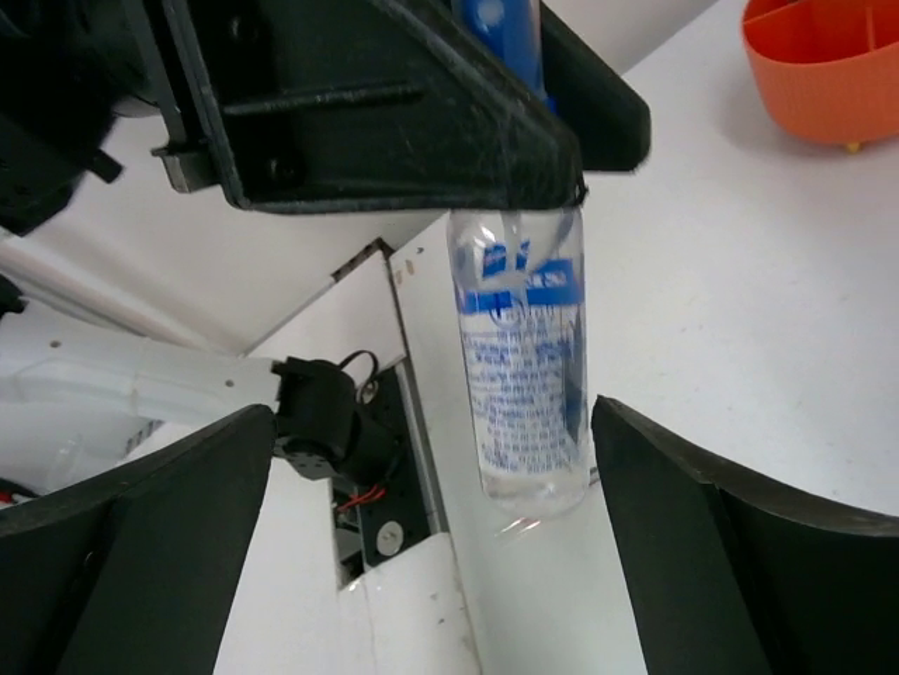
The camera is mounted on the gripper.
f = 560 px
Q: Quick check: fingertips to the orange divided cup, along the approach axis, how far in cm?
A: 29.9 cm
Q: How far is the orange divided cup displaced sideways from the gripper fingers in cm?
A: right by 27.0 cm
